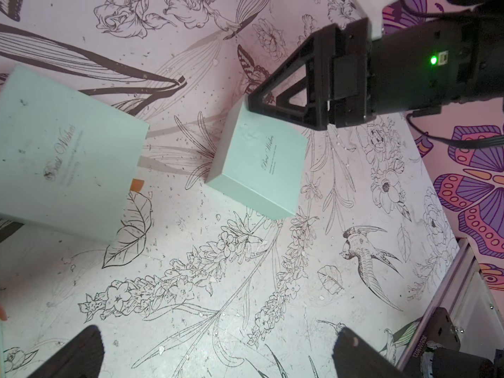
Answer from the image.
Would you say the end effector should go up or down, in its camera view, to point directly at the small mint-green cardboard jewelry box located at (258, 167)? up
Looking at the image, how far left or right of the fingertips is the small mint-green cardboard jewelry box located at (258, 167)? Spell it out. right: four centimetres
